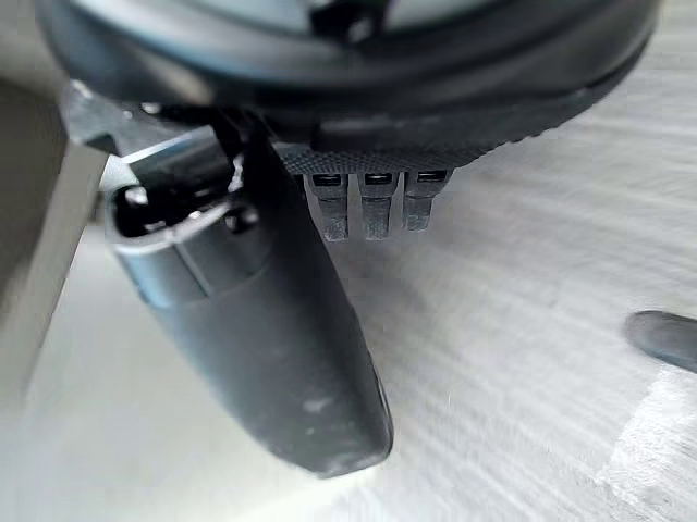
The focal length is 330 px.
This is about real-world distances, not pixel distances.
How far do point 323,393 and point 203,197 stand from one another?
4.6 centimetres

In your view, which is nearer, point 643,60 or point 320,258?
point 320,258

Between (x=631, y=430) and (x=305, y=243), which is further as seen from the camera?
(x=631, y=430)

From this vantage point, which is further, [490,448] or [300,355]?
[490,448]

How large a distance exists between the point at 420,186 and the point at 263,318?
0.321 feet

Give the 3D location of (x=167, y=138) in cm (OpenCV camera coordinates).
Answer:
(-2.9, -1.9, 5.0)

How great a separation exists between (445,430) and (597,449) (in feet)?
0.792

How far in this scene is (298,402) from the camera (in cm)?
7.0

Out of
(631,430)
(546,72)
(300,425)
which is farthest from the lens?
(631,430)

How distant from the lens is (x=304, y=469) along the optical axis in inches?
3.32

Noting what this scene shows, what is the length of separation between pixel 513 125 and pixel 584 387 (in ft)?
2.027

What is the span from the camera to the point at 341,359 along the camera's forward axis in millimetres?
72

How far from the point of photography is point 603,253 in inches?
21.15

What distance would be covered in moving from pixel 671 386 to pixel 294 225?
2.108ft

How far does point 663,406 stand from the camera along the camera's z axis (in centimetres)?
46.7

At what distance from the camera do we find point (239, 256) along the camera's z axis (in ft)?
0.170

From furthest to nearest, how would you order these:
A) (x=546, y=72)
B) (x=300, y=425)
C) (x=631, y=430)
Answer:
(x=631, y=430) > (x=300, y=425) > (x=546, y=72)

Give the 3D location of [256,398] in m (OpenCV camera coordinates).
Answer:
(-0.020, 0.027, 0.067)

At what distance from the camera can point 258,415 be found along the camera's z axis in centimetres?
7.0

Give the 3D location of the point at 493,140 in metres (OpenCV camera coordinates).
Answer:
(0.026, -0.024, 0.063)

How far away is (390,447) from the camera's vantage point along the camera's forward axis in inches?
3.82

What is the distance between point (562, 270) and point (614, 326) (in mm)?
114

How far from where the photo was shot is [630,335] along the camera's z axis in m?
0.501
